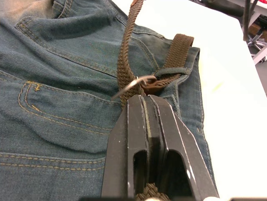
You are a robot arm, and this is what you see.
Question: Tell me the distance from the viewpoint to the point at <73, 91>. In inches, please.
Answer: Around 7.3 in.

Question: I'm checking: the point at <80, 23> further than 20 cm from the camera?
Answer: Yep.

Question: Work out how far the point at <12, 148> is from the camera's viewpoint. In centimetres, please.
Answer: Around 13.3 cm.

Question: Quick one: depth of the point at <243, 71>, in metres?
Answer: Around 0.335 m.

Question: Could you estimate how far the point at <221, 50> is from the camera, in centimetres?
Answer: Around 37.2 cm.

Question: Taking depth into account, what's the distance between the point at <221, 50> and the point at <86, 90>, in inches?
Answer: Around 13.0 in.

